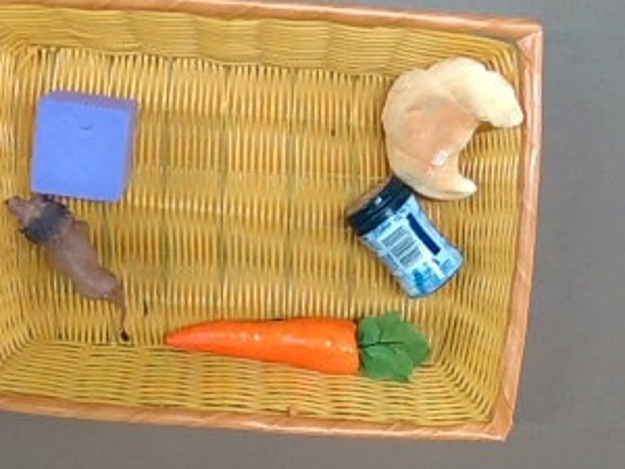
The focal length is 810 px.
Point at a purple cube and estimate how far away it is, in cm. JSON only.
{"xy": [82, 132], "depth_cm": 52.5}
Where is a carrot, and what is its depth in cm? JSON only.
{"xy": [382, 347], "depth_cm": 58.0}
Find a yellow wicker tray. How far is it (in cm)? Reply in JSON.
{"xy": [263, 92], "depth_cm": 57.4}
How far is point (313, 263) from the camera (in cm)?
59.7
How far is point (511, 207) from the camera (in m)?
0.544
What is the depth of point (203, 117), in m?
0.577
